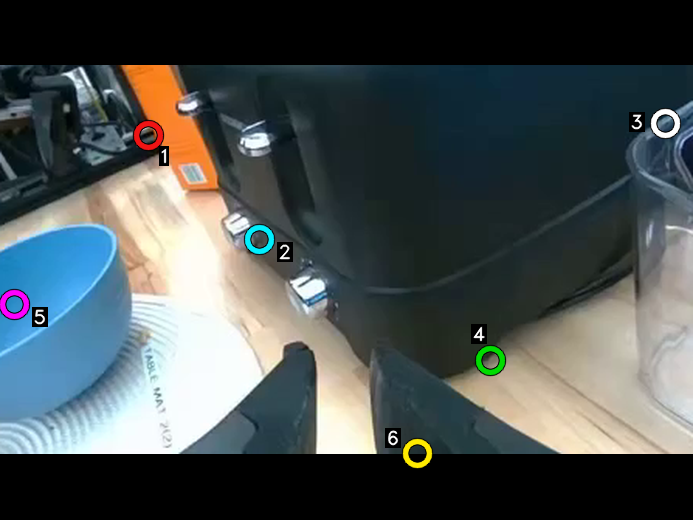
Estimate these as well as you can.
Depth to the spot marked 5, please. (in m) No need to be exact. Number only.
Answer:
0.35
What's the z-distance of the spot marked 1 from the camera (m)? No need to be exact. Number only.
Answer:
0.73
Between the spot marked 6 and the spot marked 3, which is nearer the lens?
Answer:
spot marked 6
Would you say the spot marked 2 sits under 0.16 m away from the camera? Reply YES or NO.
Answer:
NO
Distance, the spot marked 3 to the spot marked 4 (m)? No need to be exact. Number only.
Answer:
0.13
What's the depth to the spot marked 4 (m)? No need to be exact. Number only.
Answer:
0.27
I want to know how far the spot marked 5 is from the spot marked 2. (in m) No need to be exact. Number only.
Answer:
0.19
